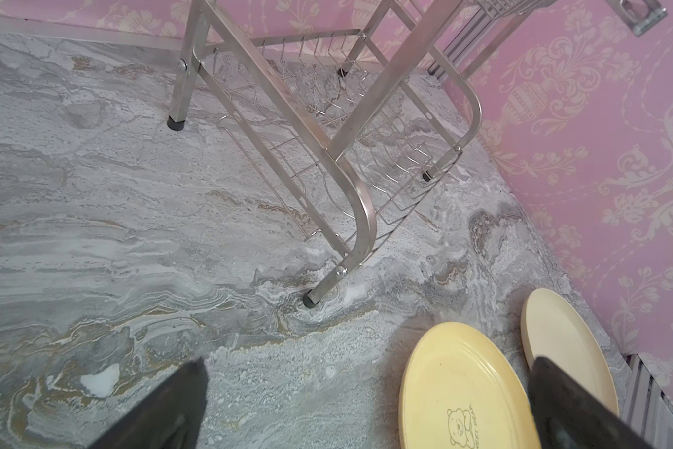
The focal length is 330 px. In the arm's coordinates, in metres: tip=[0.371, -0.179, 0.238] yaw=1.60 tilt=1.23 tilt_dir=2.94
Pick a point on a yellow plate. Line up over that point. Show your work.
Yellow plate: at (465, 417)
Where the gripper would land: (195, 444)
Gap right in the picture ≈ 0.277 m
Gap up in the picture ≈ 0.030 m
Picture right, in the arm's axes = (cos(yaw), sin(yaw)) = (cos(1.60), sin(1.60)) = (-0.029, 1.000)
Picture up, in the arm's axes = (-sin(yaw), cos(yaw)) = (-1.000, -0.029)
Move = gap right * picture right + gap up * picture up = 0.277 * (-0.029, 1.000) + 0.030 * (-1.000, -0.029) = (-0.038, 0.276) m
Target = tip + move = (0.371, -0.179) + (-0.038, 0.276) = (0.333, 0.097) m
Distance to move = sqrt((-0.038)^2 + 0.276^2) = 0.279 m
Lined up to begin with (within 0.02 m)? 0.279 >= 0.02, so no
